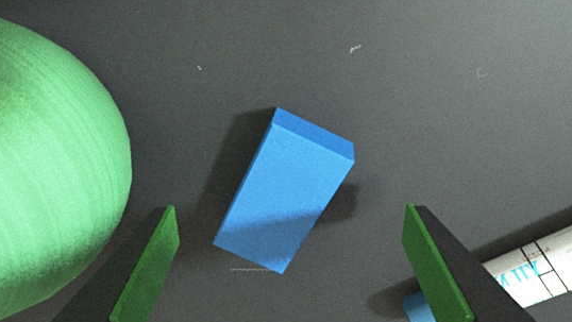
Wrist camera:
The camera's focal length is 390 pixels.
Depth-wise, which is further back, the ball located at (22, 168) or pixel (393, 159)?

pixel (393, 159)

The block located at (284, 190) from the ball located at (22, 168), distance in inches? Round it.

2 inches

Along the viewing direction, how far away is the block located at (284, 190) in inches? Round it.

4 inches

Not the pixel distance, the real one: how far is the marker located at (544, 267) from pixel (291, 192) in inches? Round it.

3 inches

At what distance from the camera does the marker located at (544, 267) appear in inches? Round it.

4 inches

